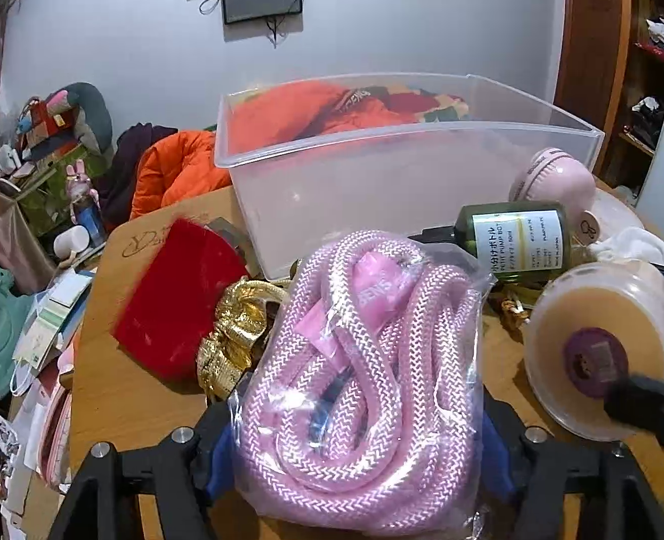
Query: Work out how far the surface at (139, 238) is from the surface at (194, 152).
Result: 227 millimeters
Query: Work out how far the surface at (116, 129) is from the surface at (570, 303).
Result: 1989 millimeters
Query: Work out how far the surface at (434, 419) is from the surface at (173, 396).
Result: 111 millimeters
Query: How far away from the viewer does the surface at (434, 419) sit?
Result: 77 millimeters
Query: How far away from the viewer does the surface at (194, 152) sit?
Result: 383 millimeters
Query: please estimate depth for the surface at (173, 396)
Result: 120 millimeters
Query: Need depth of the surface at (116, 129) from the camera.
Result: 1325 millimeters
